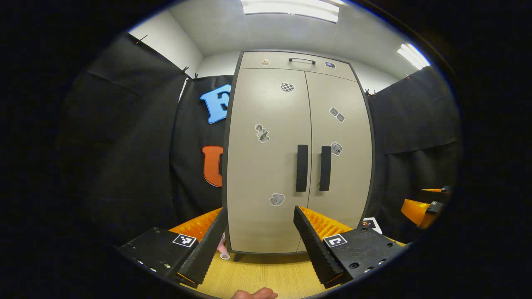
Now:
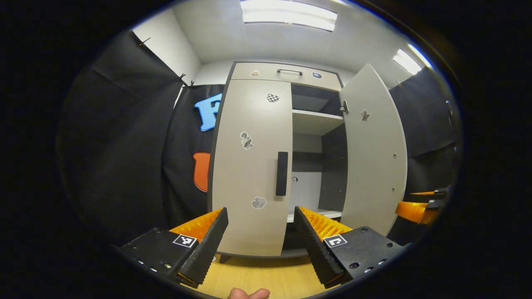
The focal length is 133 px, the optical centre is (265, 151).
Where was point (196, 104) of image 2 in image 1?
[202, 97]
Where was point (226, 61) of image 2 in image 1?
[230, 52]
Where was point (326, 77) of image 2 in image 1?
[339, 66]
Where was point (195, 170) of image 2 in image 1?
[205, 164]
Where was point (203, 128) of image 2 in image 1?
[210, 121]
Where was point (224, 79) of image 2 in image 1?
[231, 69]
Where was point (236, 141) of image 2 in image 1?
[251, 134]
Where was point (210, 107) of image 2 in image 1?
[217, 98]
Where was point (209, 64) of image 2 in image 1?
[213, 56]
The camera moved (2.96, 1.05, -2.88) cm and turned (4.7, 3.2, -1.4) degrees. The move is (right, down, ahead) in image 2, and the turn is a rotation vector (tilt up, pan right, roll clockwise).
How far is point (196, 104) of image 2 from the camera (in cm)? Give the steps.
Match in image 1: (202, 97)
Lens distortion: too large to triangulate
Depth by eye ~ 90.4 cm
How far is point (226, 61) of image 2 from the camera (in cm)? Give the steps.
Match in image 1: (230, 52)
Lens distortion: too large to triangulate
Depth by eye ~ 152.4 cm
